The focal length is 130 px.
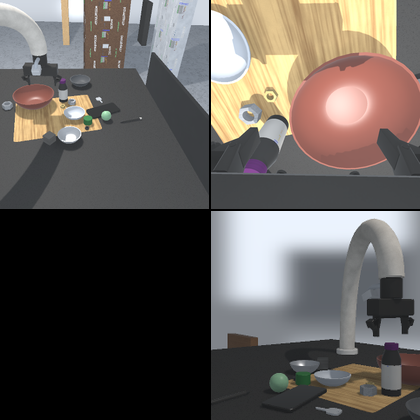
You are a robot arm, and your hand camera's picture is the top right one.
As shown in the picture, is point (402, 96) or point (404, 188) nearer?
point (404, 188)

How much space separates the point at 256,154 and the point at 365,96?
185 millimetres

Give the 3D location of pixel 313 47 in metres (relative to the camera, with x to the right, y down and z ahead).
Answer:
(-0.003, -0.086, 0.195)

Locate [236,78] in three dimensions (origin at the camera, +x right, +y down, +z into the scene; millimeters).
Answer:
(-119, -40, 194)

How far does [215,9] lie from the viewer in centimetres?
17.7

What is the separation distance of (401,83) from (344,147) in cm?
14.1

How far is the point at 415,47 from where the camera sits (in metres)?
0.19

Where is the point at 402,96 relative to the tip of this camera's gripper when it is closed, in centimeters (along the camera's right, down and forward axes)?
(12.5, -3.9, 7.6)

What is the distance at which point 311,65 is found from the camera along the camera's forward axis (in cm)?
20.5

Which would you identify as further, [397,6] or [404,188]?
[397,6]

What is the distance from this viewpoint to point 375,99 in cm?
22.0

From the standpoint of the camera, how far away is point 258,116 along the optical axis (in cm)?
22.7

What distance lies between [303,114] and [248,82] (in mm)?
109

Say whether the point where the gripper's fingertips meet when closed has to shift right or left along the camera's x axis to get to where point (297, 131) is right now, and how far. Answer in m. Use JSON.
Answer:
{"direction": "left", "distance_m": 0.030}

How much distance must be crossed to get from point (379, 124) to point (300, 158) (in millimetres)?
178

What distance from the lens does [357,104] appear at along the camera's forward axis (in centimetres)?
22.6

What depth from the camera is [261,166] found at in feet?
0.49

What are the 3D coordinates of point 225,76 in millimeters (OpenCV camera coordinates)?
(-140, -43, 200)

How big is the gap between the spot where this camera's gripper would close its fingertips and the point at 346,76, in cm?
12.3

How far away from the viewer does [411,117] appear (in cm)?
18.6

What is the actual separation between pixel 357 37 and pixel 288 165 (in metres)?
0.29

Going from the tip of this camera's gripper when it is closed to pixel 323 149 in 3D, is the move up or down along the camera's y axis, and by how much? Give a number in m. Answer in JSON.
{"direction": "down", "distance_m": 0.053}

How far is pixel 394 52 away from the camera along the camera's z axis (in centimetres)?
19.6

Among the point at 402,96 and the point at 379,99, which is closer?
the point at 402,96

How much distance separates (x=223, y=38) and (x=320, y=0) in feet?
0.48
